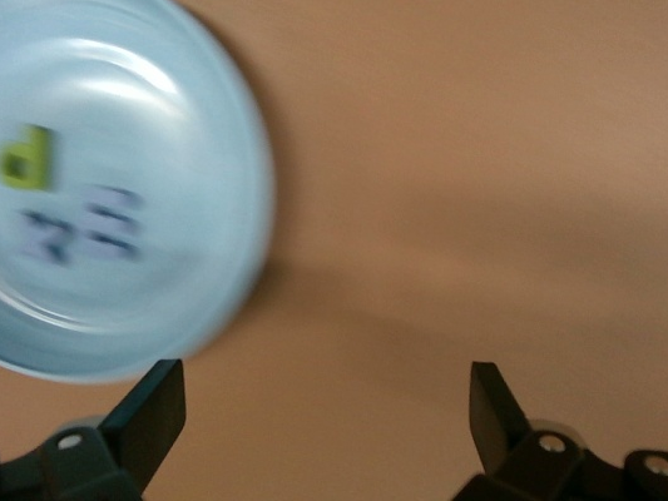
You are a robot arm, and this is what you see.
With the wrist camera held in place, toward which side should the blue plate at 112,168 be moved to centre it horizontally in the image? Answer in JSON. Answer: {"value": "right"}
What direction should the gripper shift laterally to get farther from the small green letter at 23,162? Answer in JSON. Answer: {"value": "right"}
